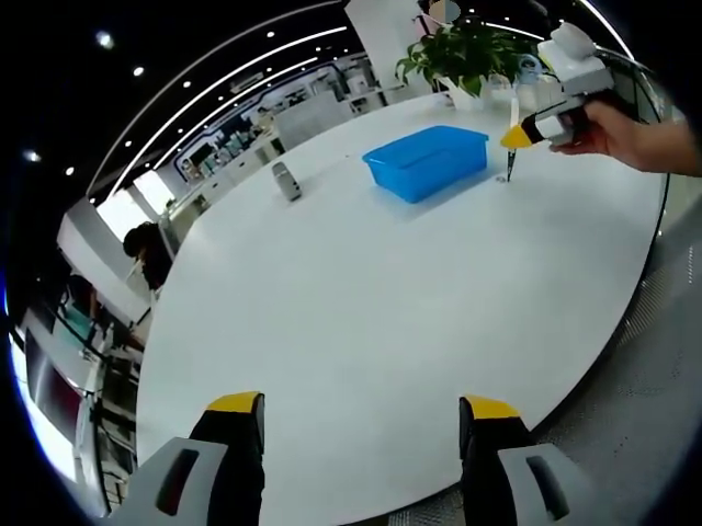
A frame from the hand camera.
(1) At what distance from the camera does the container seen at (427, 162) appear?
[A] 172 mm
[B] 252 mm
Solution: B
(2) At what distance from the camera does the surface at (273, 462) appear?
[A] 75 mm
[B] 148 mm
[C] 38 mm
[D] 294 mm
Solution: B
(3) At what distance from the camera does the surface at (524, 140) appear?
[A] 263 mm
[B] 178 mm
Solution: B
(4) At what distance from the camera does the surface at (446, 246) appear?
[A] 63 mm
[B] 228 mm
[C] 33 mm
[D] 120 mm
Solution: B
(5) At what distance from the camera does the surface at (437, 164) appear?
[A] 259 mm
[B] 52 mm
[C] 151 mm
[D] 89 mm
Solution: A
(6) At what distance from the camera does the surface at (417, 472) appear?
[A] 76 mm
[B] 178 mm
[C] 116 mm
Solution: C
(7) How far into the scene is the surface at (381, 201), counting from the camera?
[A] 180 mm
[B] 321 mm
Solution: B
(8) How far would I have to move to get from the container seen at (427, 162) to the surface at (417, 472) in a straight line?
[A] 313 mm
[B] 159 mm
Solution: A
